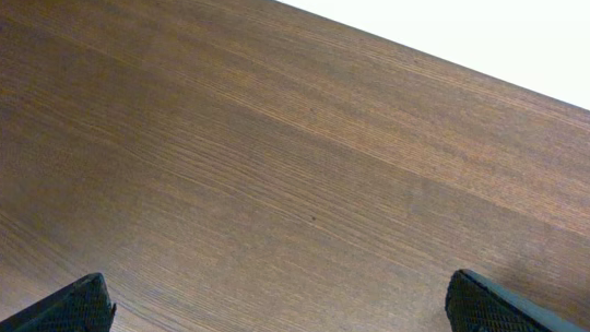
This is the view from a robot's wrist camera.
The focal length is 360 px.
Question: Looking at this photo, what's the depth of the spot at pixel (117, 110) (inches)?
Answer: Approximately 16.8 inches

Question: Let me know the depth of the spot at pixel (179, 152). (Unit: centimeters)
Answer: Approximately 41.9 centimeters

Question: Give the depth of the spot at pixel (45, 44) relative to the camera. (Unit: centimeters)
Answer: Approximately 44.3 centimeters

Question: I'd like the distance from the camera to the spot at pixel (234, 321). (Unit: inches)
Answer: Approximately 15.2 inches

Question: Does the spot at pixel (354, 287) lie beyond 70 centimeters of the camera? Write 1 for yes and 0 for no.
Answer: 0

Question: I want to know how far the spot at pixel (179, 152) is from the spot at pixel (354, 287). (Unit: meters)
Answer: Approximately 0.254 meters

